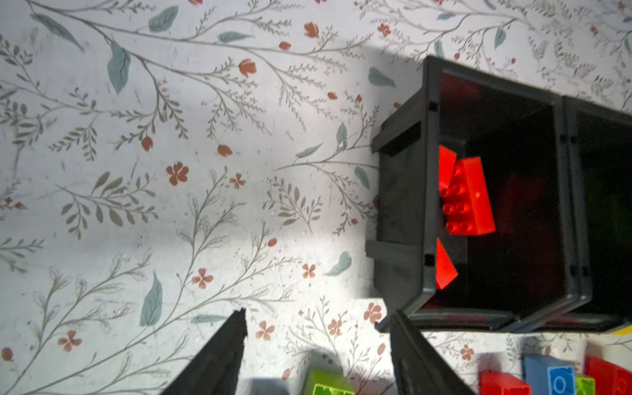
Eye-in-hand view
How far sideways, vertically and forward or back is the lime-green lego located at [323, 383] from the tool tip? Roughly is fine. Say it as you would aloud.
Right: zero inches, down: four inches, forward: one inch
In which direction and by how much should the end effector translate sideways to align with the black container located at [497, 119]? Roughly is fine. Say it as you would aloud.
Right: six inches
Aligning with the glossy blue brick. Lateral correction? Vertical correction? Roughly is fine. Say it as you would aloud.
Right: nine inches, down: six inches
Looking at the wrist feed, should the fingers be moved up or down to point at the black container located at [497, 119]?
Up
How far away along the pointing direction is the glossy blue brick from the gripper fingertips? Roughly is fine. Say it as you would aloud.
Two inches
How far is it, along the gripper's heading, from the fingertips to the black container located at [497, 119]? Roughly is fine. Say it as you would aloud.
Five inches
